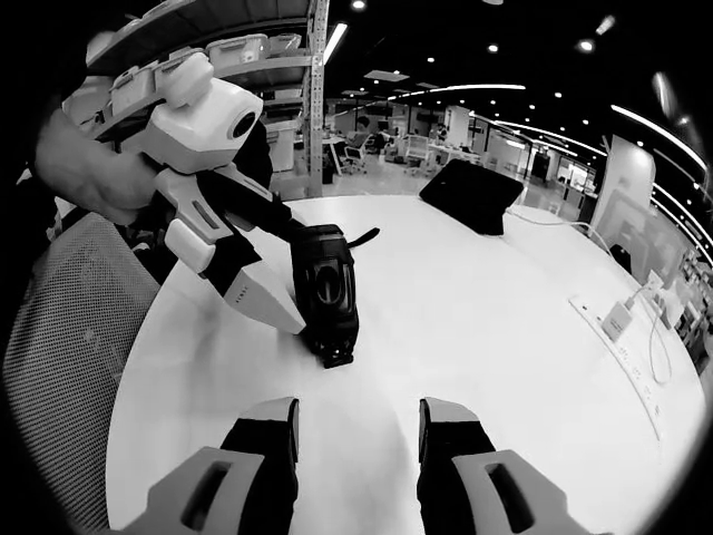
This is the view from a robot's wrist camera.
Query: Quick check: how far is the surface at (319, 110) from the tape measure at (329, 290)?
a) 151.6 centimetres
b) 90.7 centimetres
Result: b
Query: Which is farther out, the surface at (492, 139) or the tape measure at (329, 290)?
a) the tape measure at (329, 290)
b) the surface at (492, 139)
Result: b
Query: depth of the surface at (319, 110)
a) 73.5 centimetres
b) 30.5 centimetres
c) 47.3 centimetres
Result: a
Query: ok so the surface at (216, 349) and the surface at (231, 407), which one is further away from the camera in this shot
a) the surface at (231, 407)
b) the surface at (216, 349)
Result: b
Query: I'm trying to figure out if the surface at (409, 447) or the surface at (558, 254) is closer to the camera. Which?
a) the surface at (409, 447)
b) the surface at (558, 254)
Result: a
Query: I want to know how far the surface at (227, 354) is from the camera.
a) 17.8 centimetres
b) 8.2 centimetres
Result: a
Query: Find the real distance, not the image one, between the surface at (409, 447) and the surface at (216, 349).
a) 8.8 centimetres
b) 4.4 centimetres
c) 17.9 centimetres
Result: c
